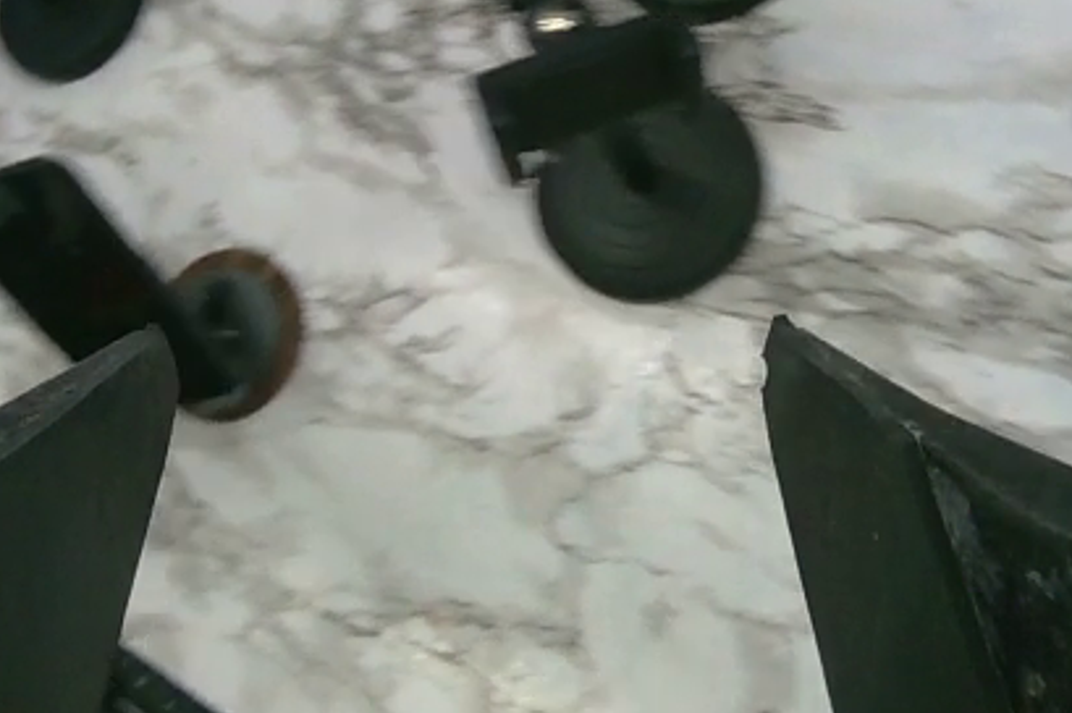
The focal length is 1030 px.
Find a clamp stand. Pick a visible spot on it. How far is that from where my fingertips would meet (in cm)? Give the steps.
Where the fingertips would meet: pixel (465, 357), depth ≈ 14.9 cm
Clamp stand: pixel (648, 182), depth ≈ 47.9 cm
Forward = object depth − fingertip depth = 47.9 − 14.9 = 33.0 cm
Right of the fingertips ≈ 7.2 cm
Down from the fingertips ≈ -3.8 cm
Straight-line distance = √(forward² + right² + down²) = √(33.0² + 7.2² + (-3.8)²) = 34.0 cm
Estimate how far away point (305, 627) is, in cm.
49.4
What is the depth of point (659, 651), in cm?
44.1
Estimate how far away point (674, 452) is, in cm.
46.3
